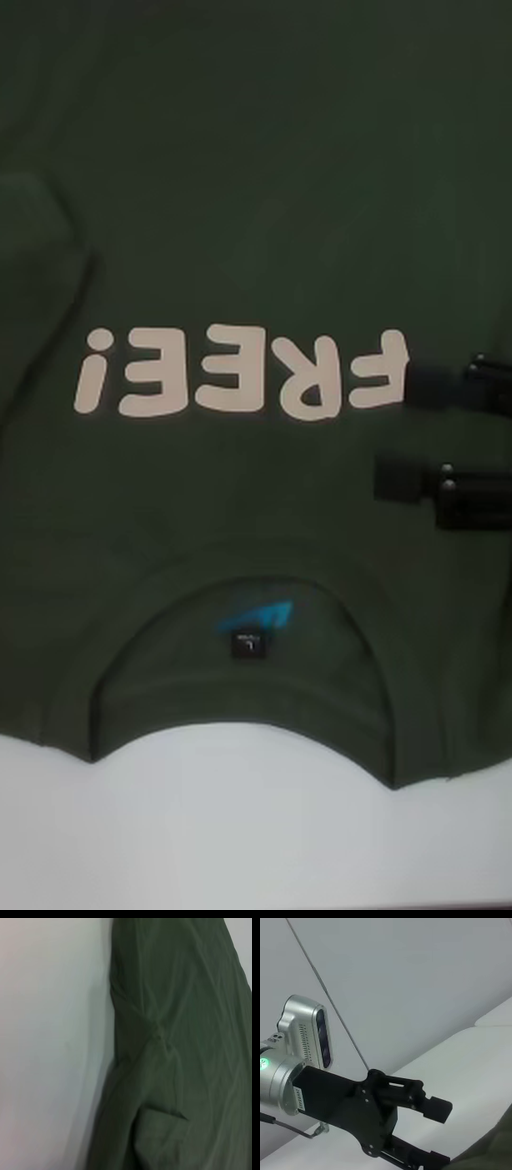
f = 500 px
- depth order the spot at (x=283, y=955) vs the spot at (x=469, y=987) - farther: The spot at (x=469, y=987)
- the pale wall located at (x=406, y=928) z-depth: 91 cm
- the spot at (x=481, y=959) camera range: 97 cm
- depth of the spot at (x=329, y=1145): 71 cm
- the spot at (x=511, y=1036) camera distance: 77 cm
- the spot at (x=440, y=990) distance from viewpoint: 94 cm
